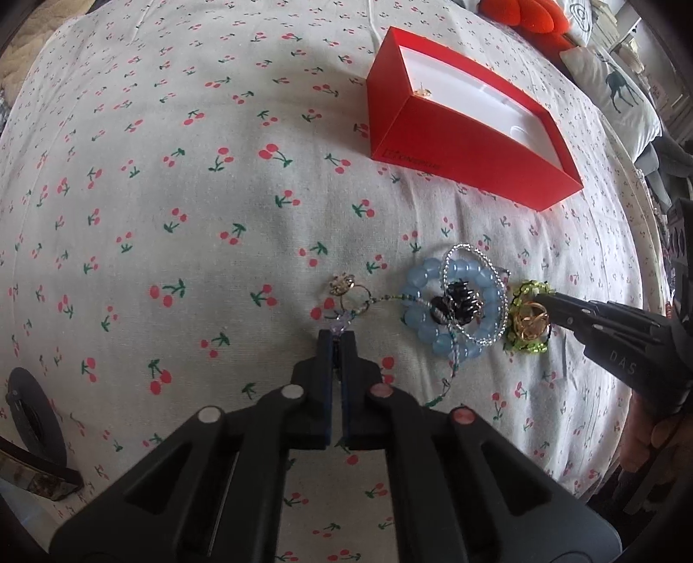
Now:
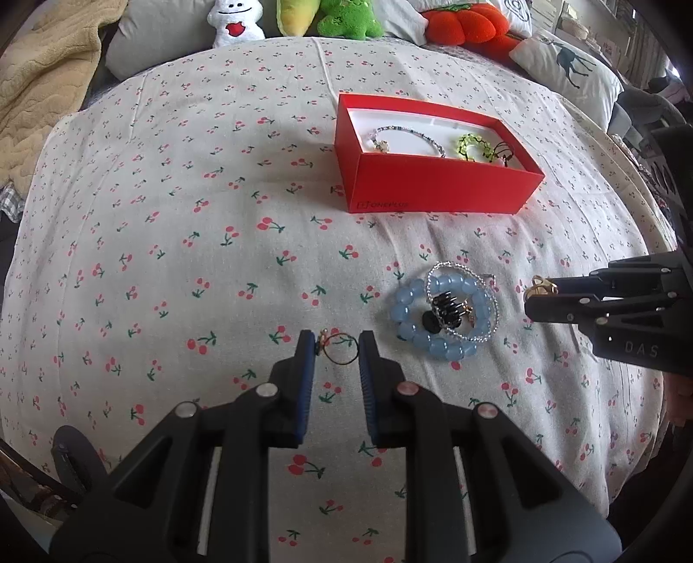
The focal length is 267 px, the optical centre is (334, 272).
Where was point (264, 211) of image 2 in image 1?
[271, 137]
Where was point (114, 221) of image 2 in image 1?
[92, 129]
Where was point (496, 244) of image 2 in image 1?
[518, 240]
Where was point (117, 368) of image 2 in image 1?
[69, 309]
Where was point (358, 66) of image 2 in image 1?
[407, 9]
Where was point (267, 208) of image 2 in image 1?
[275, 133]
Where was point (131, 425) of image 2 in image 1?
[82, 380]
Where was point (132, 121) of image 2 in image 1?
[139, 23]
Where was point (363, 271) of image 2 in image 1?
[375, 235]
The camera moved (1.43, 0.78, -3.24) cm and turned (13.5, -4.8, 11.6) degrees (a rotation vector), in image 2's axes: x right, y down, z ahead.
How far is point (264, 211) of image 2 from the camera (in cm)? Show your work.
Match in image 1: (271, 137)
Lens distortion: too large to triangulate
Depth: about 18.3 cm
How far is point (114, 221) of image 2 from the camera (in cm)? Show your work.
Match in image 1: (92, 129)
Lens distortion: too large to triangulate
Depth: about 17.9 cm
